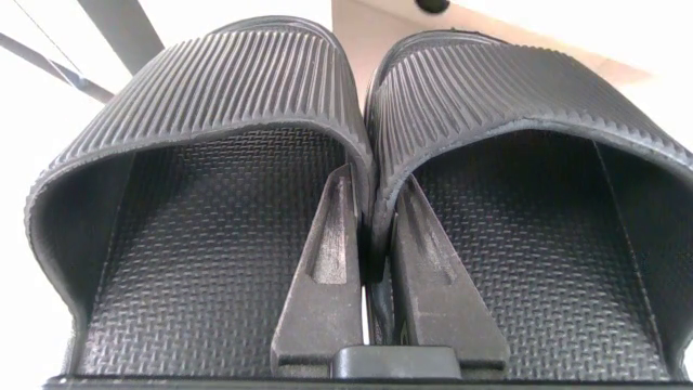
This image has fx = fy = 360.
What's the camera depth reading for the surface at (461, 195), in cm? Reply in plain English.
The surface at (461, 195) sits 12.4 cm from the camera.

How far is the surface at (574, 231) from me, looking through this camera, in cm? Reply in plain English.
From the lens, the surface at (574, 231) is about 11.8 cm away.

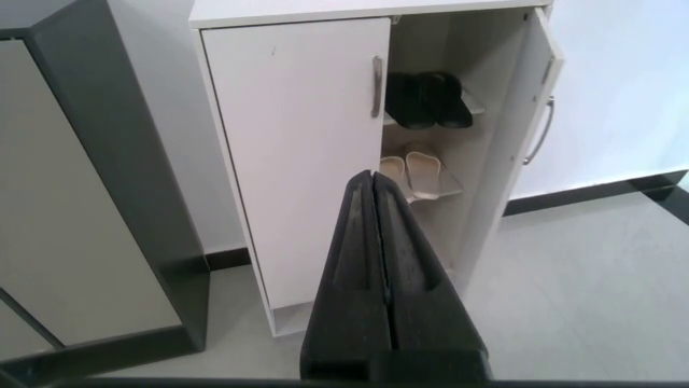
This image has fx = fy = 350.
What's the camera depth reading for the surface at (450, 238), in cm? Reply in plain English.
The surface at (450, 238) sits 86.5 cm from the camera.

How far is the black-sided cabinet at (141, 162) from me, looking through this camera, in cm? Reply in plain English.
From the lens, the black-sided cabinet at (141, 162) is about 64.0 cm away.

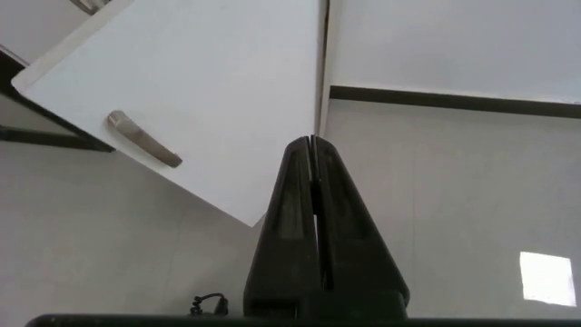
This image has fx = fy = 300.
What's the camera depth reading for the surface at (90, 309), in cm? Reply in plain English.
The surface at (90, 309) sits 86.7 cm from the camera.

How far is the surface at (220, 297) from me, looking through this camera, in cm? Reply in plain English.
From the lens, the surface at (220, 297) is about 82.9 cm away.

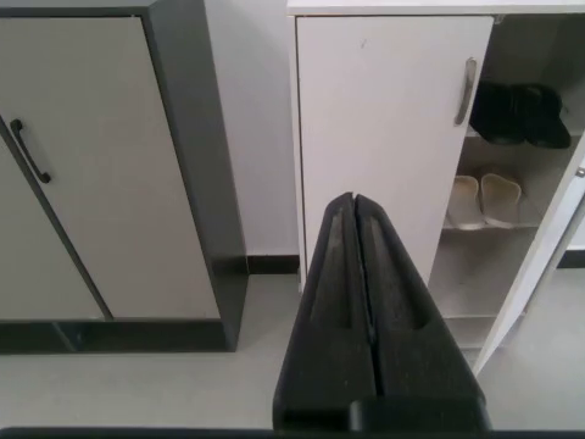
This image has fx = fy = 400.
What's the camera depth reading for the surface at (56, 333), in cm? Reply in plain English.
The surface at (56, 333) sits 92.9 cm from the camera.

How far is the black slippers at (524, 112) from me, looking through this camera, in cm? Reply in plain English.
From the lens, the black slippers at (524, 112) is about 63.3 cm away.

